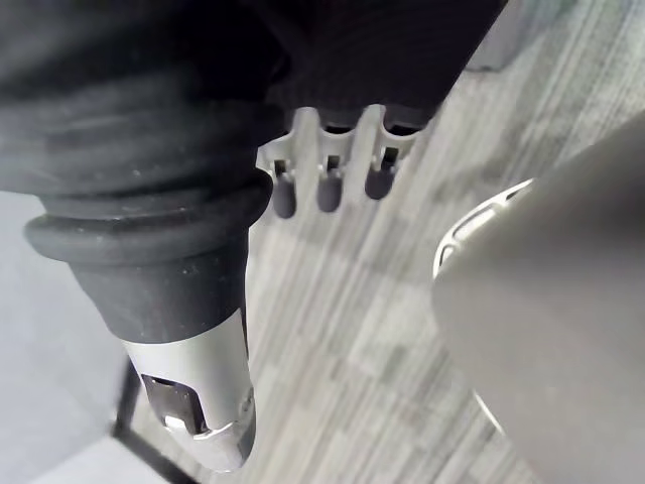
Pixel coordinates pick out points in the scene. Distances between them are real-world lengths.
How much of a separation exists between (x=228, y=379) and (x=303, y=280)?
0.572 metres

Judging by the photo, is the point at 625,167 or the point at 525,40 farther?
the point at 525,40

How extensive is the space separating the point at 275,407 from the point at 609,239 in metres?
0.730

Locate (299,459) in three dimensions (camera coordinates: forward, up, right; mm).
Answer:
(696, -473, -31)

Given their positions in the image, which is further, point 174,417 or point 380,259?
point 380,259

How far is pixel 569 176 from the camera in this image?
0.425 ft

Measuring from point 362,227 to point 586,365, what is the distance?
477 mm

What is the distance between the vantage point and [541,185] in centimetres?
14.2

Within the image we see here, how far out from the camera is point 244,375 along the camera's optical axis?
0.074m

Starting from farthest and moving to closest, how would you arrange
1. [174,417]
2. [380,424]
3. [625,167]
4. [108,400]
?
[108,400] > [380,424] > [625,167] > [174,417]

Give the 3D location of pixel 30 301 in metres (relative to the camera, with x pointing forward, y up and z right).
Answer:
(0.534, -0.085, -0.504)

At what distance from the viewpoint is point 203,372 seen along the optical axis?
6.2 cm

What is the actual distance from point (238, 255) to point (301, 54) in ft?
0.142

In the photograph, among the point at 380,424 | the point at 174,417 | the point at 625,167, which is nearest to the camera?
the point at 174,417

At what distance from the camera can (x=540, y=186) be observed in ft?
0.463

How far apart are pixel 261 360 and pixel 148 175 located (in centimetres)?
71.9

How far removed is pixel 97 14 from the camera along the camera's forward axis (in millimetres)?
34

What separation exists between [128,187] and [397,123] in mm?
107

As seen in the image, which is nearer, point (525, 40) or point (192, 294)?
point (192, 294)

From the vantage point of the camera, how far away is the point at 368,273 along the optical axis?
579 mm

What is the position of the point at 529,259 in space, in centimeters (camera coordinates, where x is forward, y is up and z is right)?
(12.4, -0.2, 8.9)

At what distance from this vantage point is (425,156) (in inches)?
20.26

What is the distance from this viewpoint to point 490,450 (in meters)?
0.522
